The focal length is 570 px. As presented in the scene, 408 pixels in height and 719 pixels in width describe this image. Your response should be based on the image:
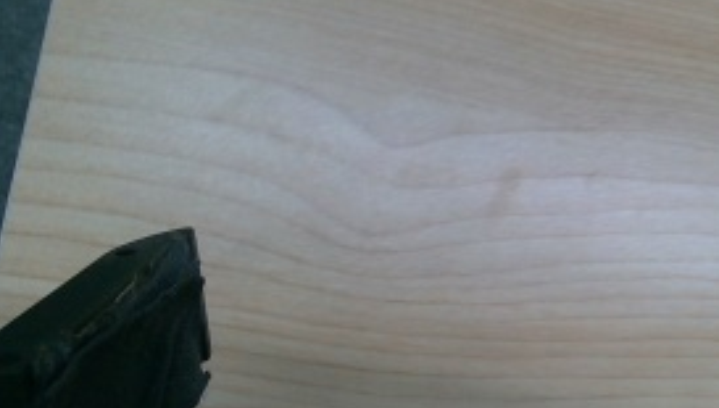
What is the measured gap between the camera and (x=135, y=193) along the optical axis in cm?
15.0

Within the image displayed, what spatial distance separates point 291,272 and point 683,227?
0.109 metres

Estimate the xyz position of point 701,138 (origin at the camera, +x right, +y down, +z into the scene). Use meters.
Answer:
(0.099, -0.019, 0.156)

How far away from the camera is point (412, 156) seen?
153 millimetres

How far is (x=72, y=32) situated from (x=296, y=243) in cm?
7.7

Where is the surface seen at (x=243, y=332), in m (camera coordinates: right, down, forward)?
(-0.029, 0.032, 0.146)

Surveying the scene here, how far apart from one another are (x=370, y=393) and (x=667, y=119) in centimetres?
11.3

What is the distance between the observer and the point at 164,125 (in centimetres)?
15.3

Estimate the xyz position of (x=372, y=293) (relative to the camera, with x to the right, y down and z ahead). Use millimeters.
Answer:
(4, 23, 148)

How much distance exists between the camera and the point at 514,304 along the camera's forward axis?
14.8 centimetres

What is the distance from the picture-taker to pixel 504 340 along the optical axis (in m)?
0.146

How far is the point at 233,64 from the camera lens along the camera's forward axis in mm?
156

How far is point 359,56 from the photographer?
6.18 inches

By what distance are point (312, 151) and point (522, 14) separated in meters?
0.071

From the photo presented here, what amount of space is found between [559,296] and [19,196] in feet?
0.455

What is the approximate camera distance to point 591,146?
15.5cm

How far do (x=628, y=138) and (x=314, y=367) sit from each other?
10.7 cm

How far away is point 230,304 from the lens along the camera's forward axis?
147 millimetres
